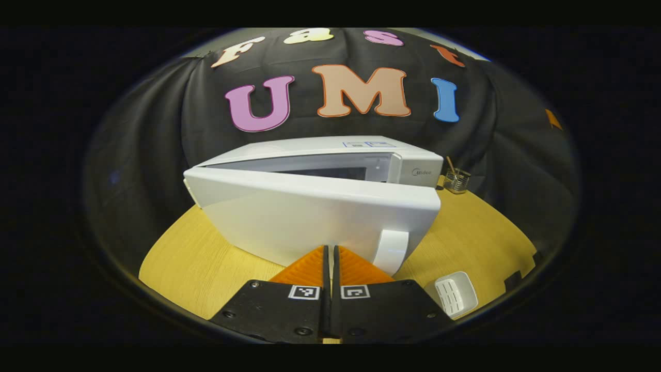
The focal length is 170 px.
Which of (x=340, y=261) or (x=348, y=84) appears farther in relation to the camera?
(x=348, y=84)

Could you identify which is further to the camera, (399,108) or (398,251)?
(399,108)

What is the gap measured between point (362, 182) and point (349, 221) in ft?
0.123

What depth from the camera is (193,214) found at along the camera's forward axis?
17.94 inches

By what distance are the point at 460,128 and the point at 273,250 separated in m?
0.742

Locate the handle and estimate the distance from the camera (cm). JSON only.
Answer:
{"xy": [391, 250], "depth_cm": 11.8}

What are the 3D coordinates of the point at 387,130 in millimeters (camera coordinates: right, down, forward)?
(216, -255, 573)

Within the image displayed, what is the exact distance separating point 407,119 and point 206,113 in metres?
0.852

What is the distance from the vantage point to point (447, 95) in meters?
0.435

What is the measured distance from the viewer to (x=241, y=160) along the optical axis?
21.5 cm

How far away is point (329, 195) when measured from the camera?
11.7 cm

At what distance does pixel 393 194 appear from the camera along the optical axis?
113 millimetres

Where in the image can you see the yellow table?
[196,268]

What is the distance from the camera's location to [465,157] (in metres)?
0.491

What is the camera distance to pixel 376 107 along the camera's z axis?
20.50 inches

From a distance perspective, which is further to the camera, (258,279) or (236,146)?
(236,146)

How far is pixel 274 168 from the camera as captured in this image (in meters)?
0.221

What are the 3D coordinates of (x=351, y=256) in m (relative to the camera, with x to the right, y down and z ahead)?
(0.017, 0.063, 0.124)

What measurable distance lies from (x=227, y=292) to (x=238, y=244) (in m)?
0.116
